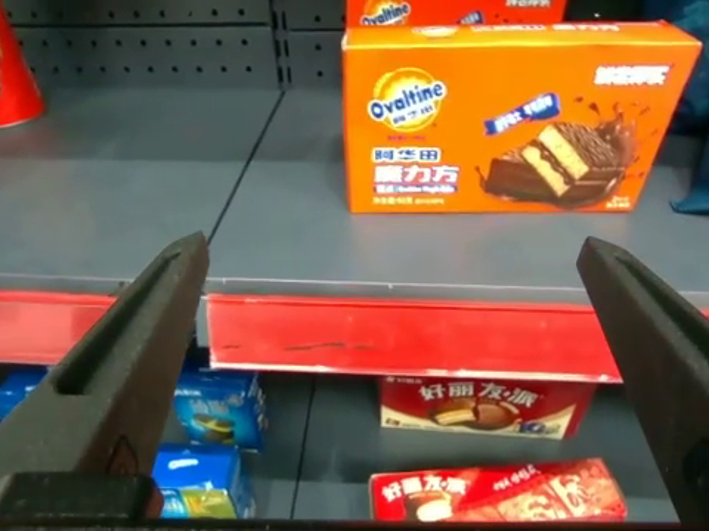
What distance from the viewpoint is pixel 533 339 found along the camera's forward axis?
0.253m

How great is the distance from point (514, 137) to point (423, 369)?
142mm

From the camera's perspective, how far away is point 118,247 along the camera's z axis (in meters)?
0.293

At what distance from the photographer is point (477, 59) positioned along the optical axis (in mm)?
250

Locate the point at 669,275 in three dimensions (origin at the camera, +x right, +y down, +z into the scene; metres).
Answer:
(0.169, 0.005, 0.254)

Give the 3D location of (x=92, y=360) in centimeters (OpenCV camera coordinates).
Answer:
(-4.5, 1.6, 8.3)

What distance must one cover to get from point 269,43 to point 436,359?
0.387 m

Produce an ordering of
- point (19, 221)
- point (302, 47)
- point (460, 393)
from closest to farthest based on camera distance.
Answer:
point (19, 221) → point (302, 47) → point (460, 393)

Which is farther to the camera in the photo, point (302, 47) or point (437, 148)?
point (302, 47)

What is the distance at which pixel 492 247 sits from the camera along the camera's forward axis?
27.9 cm

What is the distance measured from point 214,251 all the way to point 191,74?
12.24 inches

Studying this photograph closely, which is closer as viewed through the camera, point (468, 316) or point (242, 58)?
point (468, 316)

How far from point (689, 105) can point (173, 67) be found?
476 millimetres

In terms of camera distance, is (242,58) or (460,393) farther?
(460,393)

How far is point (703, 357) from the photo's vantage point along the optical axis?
0.083 meters

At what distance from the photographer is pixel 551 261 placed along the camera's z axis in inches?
10.47

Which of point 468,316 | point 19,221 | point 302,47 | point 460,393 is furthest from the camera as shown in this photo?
point 460,393

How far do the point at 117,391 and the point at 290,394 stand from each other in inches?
25.06

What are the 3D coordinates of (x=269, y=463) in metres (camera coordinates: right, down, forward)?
(-0.109, 0.256, 0.623)

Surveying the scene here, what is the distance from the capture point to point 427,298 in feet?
0.840

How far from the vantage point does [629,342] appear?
0.326 ft

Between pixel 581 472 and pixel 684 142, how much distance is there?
33.6 cm

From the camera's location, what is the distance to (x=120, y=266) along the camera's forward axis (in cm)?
27.7
